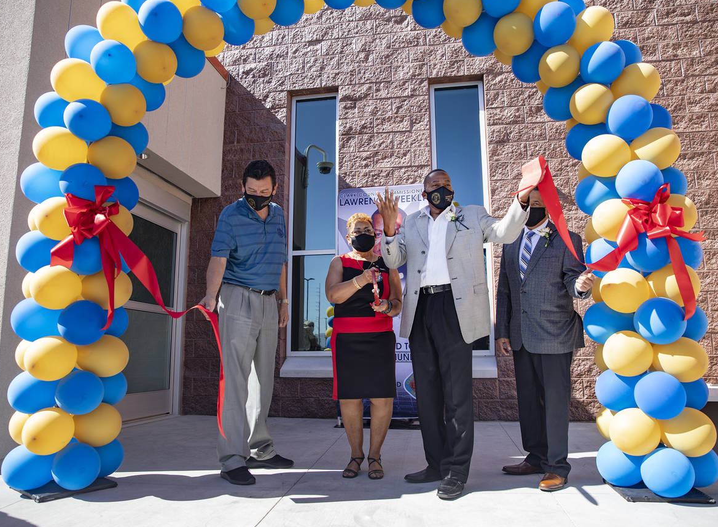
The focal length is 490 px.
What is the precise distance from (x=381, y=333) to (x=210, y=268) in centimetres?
121

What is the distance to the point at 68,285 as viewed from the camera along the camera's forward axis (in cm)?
273

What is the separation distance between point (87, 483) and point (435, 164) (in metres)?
4.65

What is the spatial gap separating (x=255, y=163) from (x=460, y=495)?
8.05ft

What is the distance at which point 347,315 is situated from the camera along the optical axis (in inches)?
127

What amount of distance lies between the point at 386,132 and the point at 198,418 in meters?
3.96

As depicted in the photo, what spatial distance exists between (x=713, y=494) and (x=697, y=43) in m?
5.09

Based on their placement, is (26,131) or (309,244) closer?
(26,131)

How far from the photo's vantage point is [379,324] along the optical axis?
322 cm

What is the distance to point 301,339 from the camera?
19.2ft

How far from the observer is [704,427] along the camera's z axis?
2.44 meters

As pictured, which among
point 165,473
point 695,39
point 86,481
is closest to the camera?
point 86,481

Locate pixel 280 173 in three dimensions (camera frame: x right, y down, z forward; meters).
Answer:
(-0.96, -1.10, 5.93)

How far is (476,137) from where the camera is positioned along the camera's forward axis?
19.3 feet

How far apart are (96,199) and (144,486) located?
171 centimetres

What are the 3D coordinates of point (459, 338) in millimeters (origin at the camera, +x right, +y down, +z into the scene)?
(590, 440, 2863)

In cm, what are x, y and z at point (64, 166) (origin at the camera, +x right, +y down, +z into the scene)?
(-173, -57, 285)

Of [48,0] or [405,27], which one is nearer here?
[48,0]

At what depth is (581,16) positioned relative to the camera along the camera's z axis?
296cm

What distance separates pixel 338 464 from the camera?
11.1 feet

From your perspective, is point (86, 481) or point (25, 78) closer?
point (86, 481)

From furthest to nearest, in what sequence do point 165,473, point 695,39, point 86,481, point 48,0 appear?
point 695,39, point 48,0, point 165,473, point 86,481

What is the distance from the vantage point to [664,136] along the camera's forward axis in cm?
269
